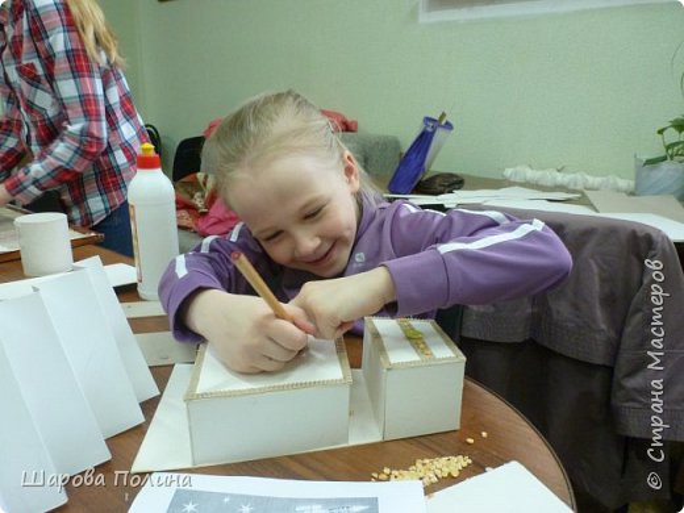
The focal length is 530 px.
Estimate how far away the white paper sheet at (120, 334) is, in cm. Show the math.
Endpoints: (85, 259), (152, 398)
Physical span: about 17.3 cm
Span in the image = sqrt((152 - 85)^2 + (398 - 259)^2) = 154 px
Depth = focal length * physical span / span in the image = 530 * 17.3 / 154 = 59.5 cm
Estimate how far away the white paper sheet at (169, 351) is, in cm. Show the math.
Endpoints: (140, 350), (196, 345)
Physical span: about 7.5 cm
Span in the image = sqrt((196 - 140)^2 + (350 - 345)^2) = 56 px
Depth = focal length * physical span / span in the image = 530 * 7.5 / 56 = 71.0 cm
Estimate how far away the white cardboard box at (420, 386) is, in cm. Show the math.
Endpoints: (411, 319), (411, 437)
Physical span: about 12.0 cm
Span in the image = 437 - 319 = 118 px
Depth = focal length * physical span / span in the image = 530 * 12.0 / 118 = 53.9 cm
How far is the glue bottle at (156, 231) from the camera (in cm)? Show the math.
Endpoints: (140, 146), (157, 299)
Physical span: about 24.9 cm
Span in the image = sqrt((157 - 140)^2 + (299 - 146)^2) = 154 px
Depth = focal length * physical span / span in the image = 530 * 24.9 / 154 = 85.7 cm
